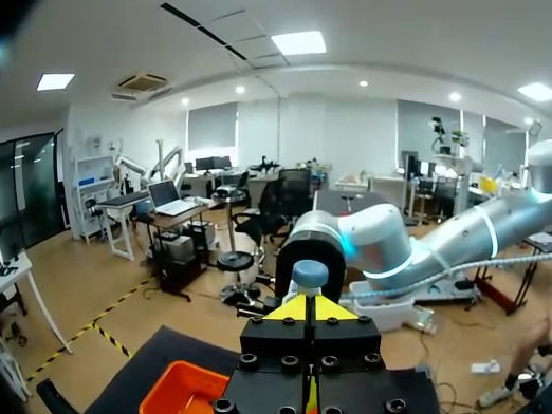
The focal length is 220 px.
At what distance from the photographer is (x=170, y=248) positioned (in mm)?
2273

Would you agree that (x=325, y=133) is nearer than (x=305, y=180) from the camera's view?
No

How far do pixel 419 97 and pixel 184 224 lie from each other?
4823mm

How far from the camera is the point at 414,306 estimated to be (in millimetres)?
1412

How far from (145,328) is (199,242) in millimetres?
1279

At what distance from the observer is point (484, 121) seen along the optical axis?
3.23 m

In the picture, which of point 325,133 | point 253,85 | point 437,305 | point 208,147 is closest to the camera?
point 437,305

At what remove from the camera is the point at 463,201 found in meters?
1.48

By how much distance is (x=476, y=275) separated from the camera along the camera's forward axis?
4.993 feet

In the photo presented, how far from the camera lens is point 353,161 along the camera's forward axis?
4.55 meters

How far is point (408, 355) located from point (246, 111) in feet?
17.85

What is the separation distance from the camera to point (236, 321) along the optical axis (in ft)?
5.09

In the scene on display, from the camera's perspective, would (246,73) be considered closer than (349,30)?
No

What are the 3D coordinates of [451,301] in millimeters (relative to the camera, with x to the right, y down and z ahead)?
(1519, 846, 1408)

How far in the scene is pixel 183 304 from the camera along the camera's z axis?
172.4 centimetres

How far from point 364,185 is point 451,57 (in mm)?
2261

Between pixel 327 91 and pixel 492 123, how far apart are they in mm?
4120

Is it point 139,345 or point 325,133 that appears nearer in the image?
point 139,345

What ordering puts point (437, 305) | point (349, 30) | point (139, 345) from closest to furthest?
point (139, 345) < point (437, 305) < point (349, 30)

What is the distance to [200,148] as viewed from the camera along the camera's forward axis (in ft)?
18.61

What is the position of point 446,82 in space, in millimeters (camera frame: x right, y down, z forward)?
(2530, -1995, 2316)

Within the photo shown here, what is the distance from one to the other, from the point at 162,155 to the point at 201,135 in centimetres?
329.7

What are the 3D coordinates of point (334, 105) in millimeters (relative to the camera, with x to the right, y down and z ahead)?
(1208, -2234, 4402)
